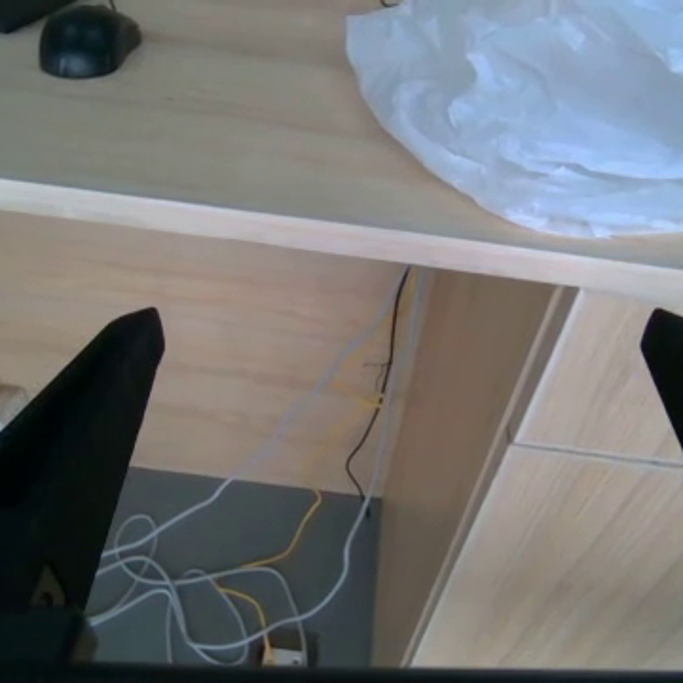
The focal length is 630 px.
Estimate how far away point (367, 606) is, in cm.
109.5
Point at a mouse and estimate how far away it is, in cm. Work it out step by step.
Position in the image: (90, 35)
Endpoints: (40, 42), (139, 42)
Size in pixels = 139 - 40 = 99 px
True size: about 6.5 cm
Distance from the camera = focal length * true size / size in pixels = 630 * 6.5 / 99 = 41.4 cm
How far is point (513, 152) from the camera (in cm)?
29.2
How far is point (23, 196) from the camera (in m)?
0.282
